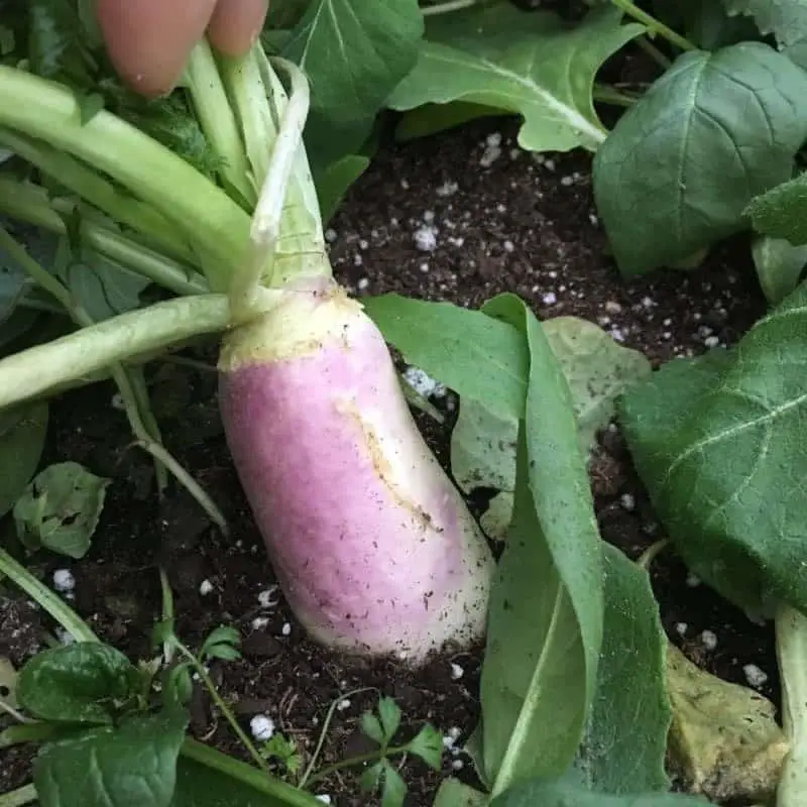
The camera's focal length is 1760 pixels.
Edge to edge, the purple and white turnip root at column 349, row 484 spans 3.4 cm.
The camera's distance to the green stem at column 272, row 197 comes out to 29.9 cm.
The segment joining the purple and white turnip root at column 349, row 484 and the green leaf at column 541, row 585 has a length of 4.0 cm.
